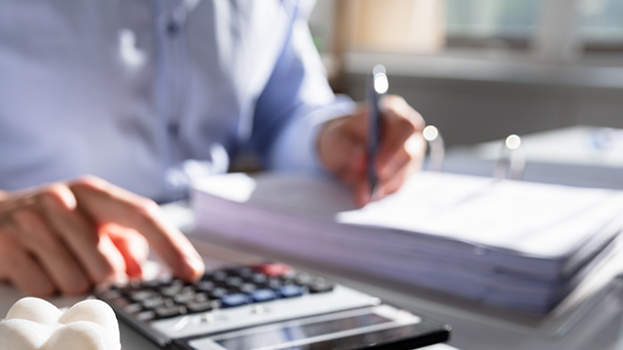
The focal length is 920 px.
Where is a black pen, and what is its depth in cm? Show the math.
Pixel: (374, 121)
Edge pixels: (371, 200), (377, 65)
Size in the image = √((377 − 371)² + (200 − 65)²) = 135 px
True size ≈ 9.9 cm
Depth = focal length × true size ÷ size in the image = 920 × 9.9 ÷ 135 = 67.5 cm
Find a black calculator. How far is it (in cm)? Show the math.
Pixel: (268, 321)
Edge pixels: (95, 294), (446, 334)
Size in the image = √((446 − 95)² + (334 − 294)²) = 353 px
True size ≈ 17.5 cm
Depth = focal length × true size ÷ size in the image = 920 × 17.5 ÷ 353 = 45.6 cm
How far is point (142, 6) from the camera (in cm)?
85.6
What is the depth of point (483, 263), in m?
0.539
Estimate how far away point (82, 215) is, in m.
0.560
